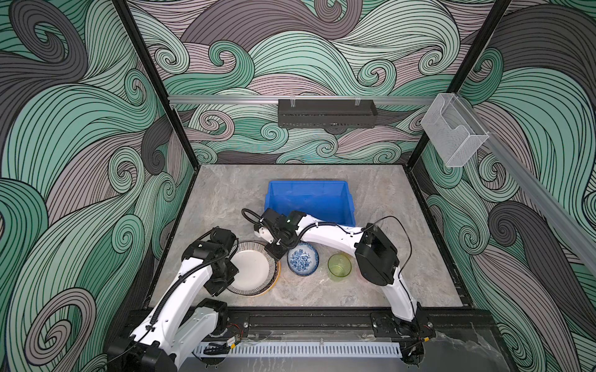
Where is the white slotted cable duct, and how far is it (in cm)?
(381, 349), 71.2 cm
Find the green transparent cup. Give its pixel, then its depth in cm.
(339, 265), 87.2 cm
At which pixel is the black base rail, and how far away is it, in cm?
(448, 322), 76.1 cm
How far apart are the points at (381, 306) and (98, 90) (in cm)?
113.0
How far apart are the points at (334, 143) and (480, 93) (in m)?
0.602
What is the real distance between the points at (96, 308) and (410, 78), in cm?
133.4
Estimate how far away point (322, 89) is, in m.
0.951
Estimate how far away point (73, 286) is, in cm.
58.1
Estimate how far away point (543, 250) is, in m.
0.615
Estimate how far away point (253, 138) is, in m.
1.155
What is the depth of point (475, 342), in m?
0.712
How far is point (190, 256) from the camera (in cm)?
53.7
